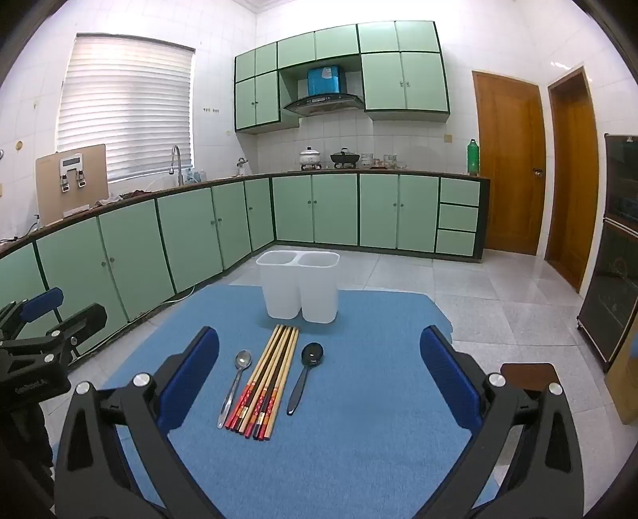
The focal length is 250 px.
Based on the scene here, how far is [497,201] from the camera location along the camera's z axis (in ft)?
6.79

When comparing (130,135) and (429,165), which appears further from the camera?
(429,165)

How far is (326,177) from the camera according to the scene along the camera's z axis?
2.22m

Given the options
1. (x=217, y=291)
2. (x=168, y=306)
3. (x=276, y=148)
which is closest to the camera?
(x=217, y=291)

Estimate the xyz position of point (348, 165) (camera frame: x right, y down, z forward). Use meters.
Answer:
(0.291, -0.970, 2.357)

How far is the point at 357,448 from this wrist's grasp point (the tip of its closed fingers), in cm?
20.6

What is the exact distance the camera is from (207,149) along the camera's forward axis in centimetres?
219.6

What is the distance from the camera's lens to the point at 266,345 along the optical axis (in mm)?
408

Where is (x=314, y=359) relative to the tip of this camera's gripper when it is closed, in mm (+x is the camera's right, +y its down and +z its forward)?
(-9, 117, 229)

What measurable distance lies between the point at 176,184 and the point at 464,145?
2897 millimetres

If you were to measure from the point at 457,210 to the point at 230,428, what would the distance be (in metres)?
2.16

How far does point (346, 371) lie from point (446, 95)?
229.8 cm

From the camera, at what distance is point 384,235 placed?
221.1 centimetres

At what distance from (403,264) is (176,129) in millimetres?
2460

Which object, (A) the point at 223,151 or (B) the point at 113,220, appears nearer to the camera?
(B) the point at 113,220

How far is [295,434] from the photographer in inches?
9.49

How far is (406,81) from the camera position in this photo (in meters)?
1.65

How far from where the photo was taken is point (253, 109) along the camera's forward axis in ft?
7.58

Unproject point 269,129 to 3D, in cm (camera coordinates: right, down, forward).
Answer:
(-61.0, -159.1, 260.6)

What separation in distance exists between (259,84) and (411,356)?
2909mm

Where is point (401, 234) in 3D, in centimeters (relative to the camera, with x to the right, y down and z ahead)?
(74.7, -24.4, 213.8)

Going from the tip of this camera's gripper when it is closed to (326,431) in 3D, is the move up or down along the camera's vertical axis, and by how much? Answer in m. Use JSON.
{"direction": "down", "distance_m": 0.171}

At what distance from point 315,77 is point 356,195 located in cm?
140.1

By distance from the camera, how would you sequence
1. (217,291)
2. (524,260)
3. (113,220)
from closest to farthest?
(217,291) < (113,220) < (524,260)

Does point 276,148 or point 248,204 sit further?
point 276,148

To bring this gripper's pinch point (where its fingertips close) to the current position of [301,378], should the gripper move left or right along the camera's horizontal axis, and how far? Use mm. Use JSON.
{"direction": "left", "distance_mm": 29}

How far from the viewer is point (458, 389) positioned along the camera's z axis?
0.07 m
